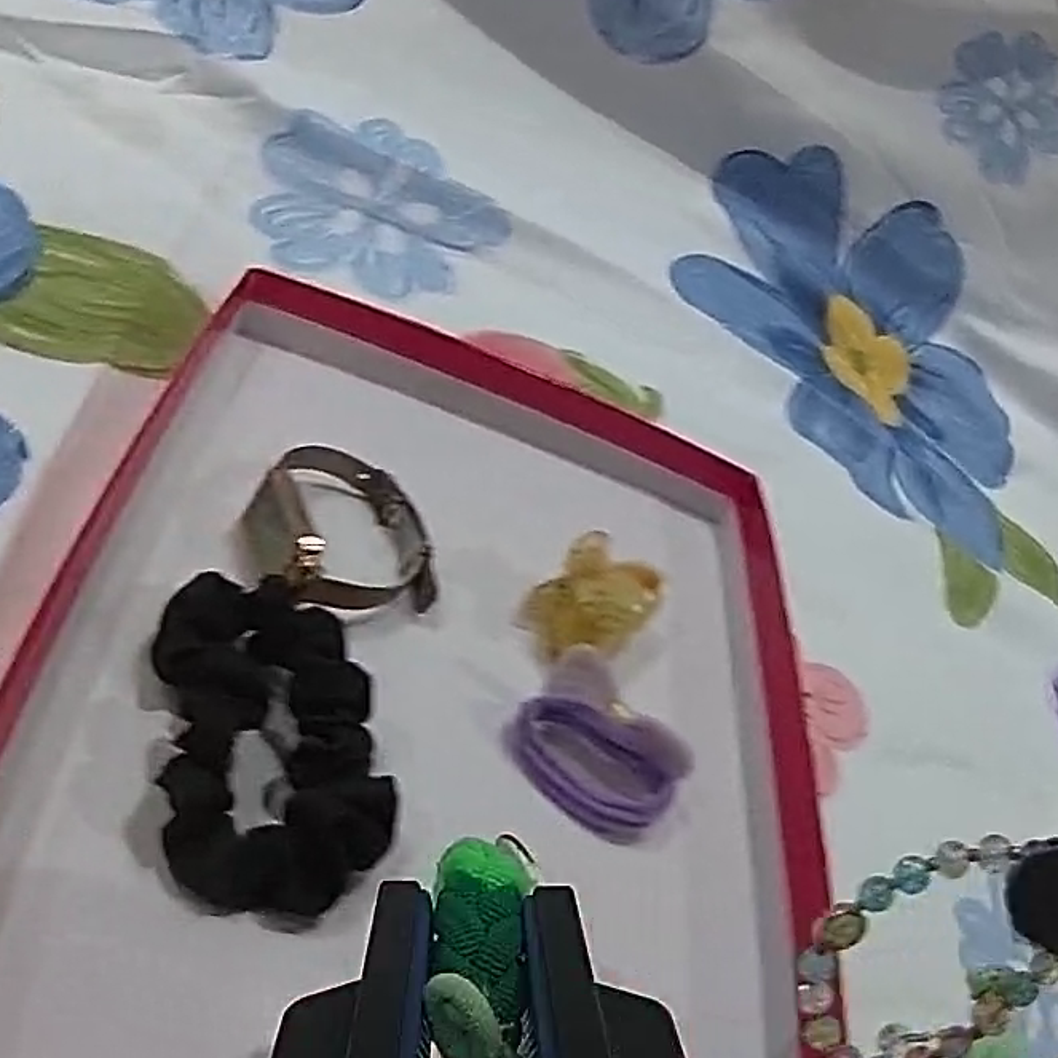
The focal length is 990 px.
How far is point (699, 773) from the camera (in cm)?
30.0
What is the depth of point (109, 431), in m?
0.269
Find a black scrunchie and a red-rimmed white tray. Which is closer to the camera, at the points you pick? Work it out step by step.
Black scrunchie: pixel (219, 642), depth ≈ 23.5 cm
Red-rimmed white tray: pixel (51, 994), depth ≈ 17.8 cm
Compare the depths: 17.8 < 23.5
Answer: red-rimmed white tray
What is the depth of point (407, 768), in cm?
25.6
